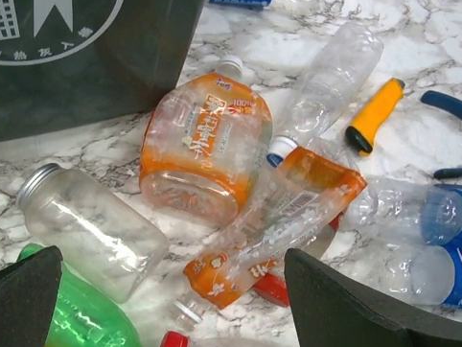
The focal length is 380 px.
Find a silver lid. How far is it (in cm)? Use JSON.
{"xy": [27, 190], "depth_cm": 30.8}
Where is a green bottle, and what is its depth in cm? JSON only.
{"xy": [93, 336], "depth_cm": 29.2}
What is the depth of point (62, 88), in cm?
31.6
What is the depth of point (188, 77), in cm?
44.1
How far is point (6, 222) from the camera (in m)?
0.356
